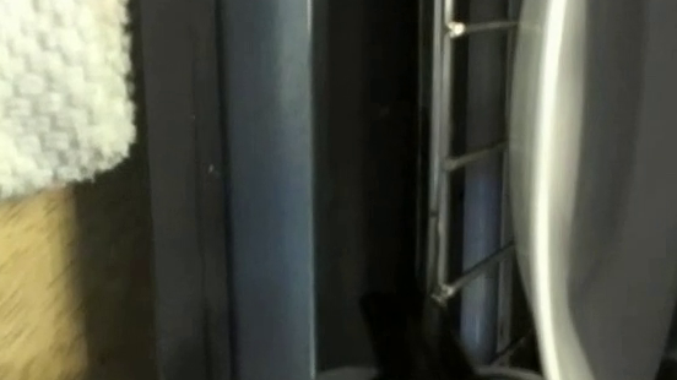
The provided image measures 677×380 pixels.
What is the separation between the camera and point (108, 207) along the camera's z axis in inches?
8.30

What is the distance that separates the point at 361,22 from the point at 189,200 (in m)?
0.10

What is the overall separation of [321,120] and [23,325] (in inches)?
3.22

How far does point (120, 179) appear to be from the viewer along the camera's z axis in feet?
0.70

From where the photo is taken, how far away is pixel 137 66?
0.588 ft

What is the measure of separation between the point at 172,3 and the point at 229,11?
23mm

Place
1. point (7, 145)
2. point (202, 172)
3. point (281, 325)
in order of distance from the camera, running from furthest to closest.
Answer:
point (281, 325)
point (202, 172)
point (7, 145)

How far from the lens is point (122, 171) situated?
213mm

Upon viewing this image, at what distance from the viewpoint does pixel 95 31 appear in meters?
0.16

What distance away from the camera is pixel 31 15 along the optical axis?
156 mm

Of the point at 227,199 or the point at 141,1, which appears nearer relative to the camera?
the point at 141,1

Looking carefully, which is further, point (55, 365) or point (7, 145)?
point (55, 365)

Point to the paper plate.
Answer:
(627, 107)

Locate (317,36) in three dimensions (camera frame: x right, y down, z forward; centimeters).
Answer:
(-0.5, -3.5, 20.5)

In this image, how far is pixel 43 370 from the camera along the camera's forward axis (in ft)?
0.65

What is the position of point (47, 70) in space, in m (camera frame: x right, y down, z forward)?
(-0.053, -0.022, 0.159)

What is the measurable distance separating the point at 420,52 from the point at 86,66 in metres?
0.15

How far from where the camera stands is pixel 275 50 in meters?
0.21
